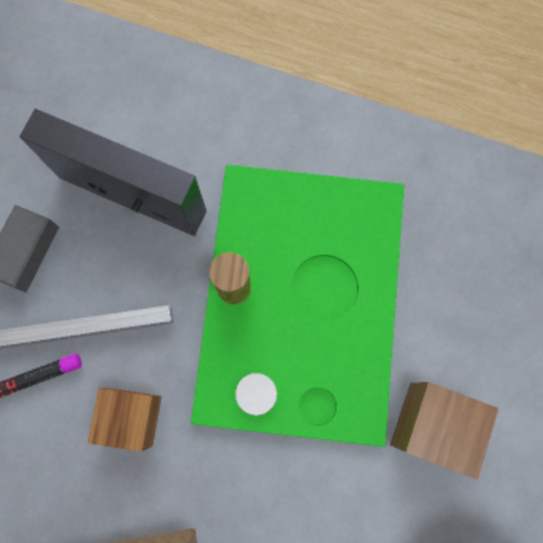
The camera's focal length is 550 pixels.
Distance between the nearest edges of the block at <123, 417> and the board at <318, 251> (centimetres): 2 centimetres
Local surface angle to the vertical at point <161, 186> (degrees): 89 degrees
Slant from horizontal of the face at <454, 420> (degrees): 0 degrees
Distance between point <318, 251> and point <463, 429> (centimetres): 14 centimetres
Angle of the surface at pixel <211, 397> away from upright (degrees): 90 degrees
